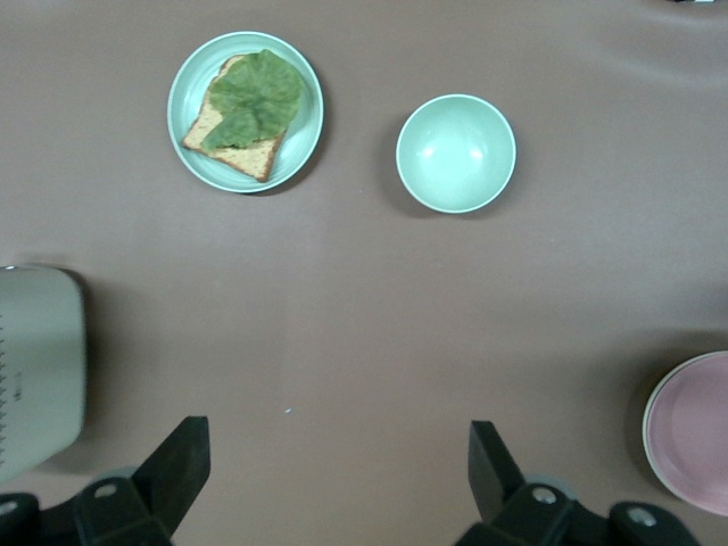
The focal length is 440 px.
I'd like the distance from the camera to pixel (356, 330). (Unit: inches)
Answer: 23 in.
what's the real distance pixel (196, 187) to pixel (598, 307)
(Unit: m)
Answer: 0.54 m.
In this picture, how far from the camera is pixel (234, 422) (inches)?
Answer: 23 in.
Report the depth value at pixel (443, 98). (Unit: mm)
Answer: 502 mm.
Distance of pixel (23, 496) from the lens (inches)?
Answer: 4 in.
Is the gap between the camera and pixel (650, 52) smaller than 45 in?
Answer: Yes.
